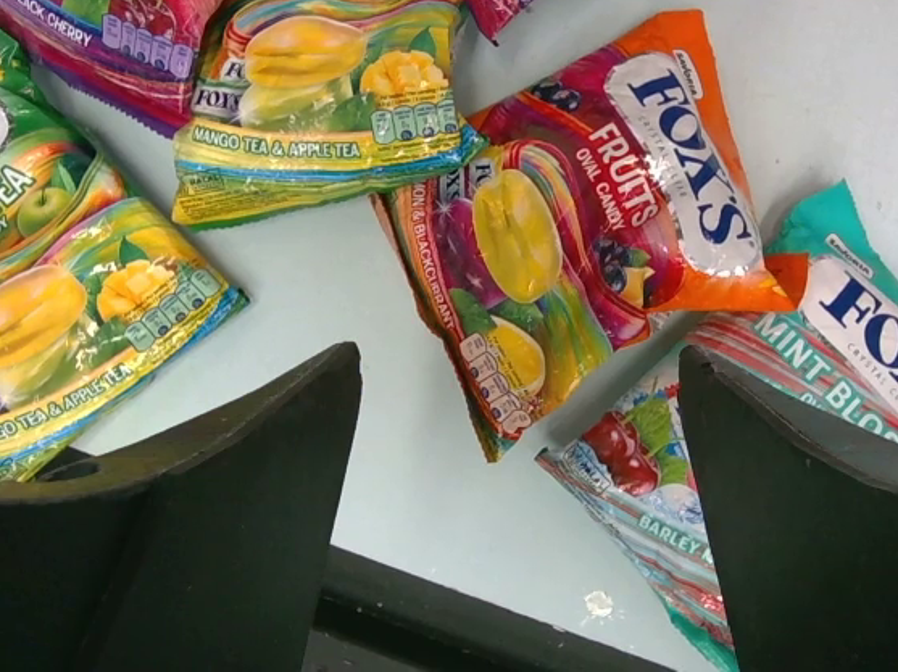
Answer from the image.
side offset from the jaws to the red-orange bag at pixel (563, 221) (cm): right 1.6
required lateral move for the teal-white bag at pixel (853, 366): right
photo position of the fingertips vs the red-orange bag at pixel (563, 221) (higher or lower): lower
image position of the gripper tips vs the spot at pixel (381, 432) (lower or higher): higher
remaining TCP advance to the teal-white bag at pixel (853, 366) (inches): 1.7
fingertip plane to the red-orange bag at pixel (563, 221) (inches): 3.2
